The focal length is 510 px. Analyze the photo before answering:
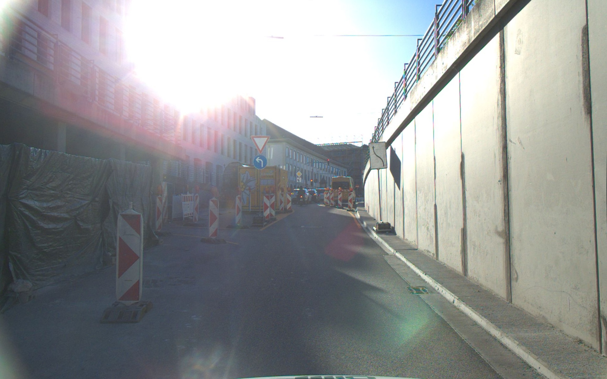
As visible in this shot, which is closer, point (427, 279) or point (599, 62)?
point (599, 62)

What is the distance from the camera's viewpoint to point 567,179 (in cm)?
513

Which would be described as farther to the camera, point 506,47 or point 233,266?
point 233,266

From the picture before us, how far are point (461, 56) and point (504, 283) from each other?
3.59 m

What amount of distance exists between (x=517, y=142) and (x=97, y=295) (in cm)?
596

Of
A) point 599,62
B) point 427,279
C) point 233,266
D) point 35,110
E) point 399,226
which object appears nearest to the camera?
point 599,62

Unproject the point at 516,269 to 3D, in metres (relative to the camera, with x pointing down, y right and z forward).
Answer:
(1.01, 2.64, 6.47)

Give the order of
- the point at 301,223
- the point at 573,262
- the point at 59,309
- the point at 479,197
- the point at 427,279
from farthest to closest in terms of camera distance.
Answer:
the point at 301,223
the point at 427,279
the point at 479,197
the point at 59,309
the point at 573,262

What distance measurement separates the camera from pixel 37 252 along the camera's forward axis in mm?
7505

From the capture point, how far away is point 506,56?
6673 millimetres

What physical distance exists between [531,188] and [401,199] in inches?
359

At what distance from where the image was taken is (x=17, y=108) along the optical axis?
11.2 m

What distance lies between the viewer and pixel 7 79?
32.5 ft

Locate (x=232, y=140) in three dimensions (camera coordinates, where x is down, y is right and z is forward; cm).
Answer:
(-600, -1035, 6970)

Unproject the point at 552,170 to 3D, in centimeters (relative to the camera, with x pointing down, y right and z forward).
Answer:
(-17, 261, 545)

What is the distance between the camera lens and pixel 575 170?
498cm

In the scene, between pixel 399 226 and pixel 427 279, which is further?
pixel 399 226

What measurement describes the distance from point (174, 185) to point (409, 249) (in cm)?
2738

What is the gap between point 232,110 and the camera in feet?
230

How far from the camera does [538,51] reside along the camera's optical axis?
5.80 meters

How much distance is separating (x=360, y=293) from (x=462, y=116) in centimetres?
336

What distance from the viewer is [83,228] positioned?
9.02 meters

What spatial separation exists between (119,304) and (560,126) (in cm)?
536
